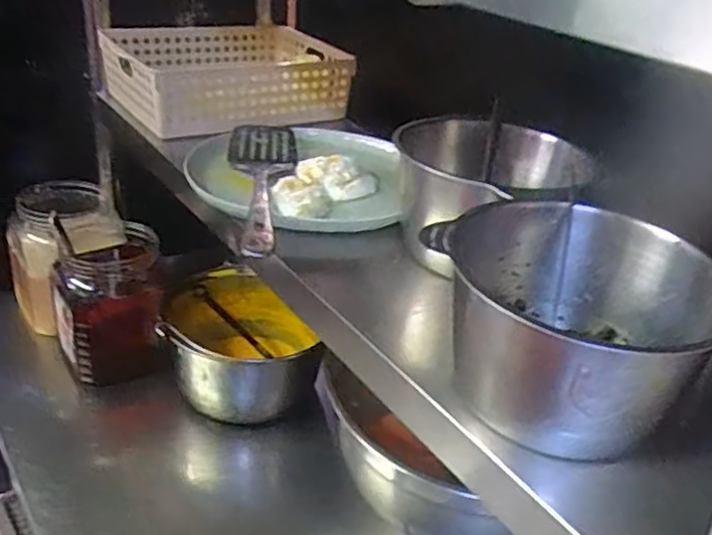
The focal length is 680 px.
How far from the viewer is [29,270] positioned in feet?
2.931

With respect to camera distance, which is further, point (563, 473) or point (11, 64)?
point (11, 64)

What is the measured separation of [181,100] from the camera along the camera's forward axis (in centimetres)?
80.9

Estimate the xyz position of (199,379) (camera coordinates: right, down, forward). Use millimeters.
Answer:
(-181, 129, 781)

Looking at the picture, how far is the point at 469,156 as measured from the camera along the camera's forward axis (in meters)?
0.645

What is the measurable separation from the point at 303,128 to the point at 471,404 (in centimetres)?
48.9

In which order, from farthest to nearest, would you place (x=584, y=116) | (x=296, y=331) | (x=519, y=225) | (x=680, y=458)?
(x=296, y=331), (x=584, y=116), (x=519, y=225), (x=680, y=458)

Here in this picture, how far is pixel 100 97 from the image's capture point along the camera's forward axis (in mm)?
965

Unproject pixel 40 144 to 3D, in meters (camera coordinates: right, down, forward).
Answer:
(-0.564, -0.220, 1.210)

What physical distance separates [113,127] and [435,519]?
72.5cm

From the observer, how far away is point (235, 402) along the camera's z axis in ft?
2.590

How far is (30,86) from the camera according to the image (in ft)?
3.731

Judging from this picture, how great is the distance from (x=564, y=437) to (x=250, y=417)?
48.9 cm

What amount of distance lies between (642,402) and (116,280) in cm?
66.6

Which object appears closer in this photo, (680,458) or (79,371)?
(680,458)

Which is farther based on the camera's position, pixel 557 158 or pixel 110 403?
pixel 110 403

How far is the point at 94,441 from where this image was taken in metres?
0.901

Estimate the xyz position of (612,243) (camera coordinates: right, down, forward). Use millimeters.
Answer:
(181, -17, 476)

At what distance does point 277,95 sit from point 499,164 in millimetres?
335

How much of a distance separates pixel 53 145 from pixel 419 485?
3.083 ft

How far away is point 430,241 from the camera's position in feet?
1.356

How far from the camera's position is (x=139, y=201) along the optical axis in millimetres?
1081

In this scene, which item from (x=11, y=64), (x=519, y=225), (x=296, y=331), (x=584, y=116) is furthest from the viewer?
(x=11, y=64)
